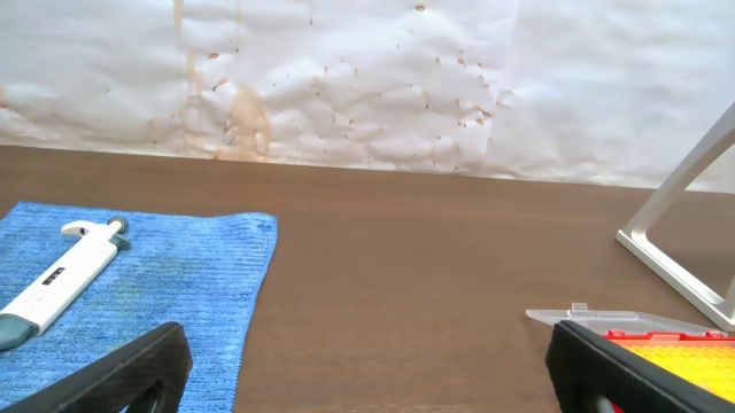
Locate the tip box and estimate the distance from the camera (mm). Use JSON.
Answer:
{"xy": [678, 343], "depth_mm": 261}

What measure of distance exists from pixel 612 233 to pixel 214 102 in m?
0.611

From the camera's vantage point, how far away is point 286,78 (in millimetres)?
559

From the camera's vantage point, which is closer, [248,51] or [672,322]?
[672,322]

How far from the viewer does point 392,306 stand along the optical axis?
0.351 metres

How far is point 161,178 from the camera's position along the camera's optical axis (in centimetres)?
52.9

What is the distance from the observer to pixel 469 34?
1.797ft

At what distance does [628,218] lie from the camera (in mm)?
564

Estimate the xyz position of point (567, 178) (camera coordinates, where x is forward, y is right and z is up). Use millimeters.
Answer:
(667, 376, 53)

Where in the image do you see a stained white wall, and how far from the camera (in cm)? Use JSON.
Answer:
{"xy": [368, 79], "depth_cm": 56.6}

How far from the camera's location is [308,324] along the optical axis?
1.056ft

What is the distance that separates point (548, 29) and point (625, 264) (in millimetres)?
353

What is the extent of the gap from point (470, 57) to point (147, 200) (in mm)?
497

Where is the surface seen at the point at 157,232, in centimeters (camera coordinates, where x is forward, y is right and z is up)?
(40.8, -22.2, -2.7)

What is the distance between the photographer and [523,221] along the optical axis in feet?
1.708

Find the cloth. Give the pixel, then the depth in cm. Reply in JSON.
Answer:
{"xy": [196, 264], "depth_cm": 37.1}

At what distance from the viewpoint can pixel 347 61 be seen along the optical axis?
0.554 meters

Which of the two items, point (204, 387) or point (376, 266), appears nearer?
point (204, 387)

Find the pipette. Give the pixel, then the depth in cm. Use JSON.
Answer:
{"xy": [63, 279], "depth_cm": 30.8}

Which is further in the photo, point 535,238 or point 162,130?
point 162,130

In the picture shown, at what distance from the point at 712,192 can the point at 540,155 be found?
0.353 metres
